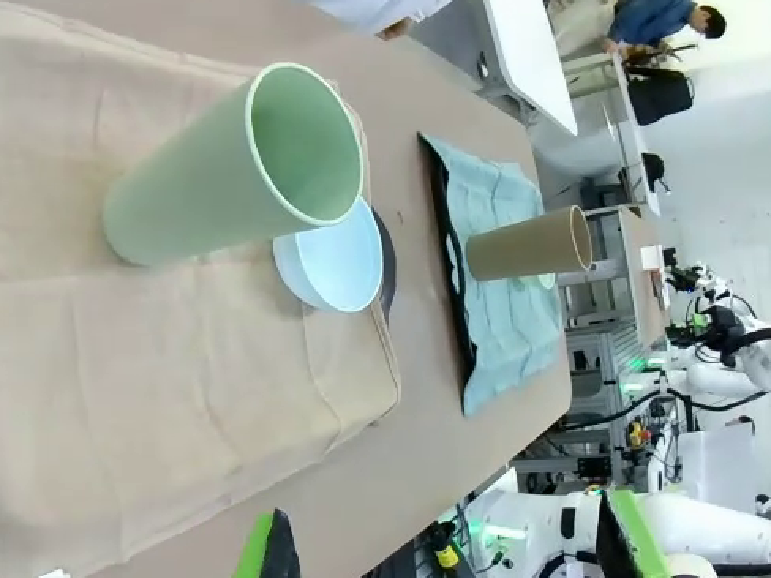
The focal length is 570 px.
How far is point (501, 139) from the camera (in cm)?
100.1
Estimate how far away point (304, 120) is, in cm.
31.2
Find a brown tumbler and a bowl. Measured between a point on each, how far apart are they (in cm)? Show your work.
Brown tumbler: at (552, 242), depth: about 70.9 cm
Bowl: at (327, 266), depth: about 45.1 cm
Gap in the image plane: about 25.0 cm
Depth gap = 70.9 - 45.1 = 25.8 cm
Straight-line distance = sqrt(gap in the image plane^2 + depth gap^2) = sqrt(25.0^2 + 25.8^2) = 35.9 cm
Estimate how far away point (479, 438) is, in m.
0.764
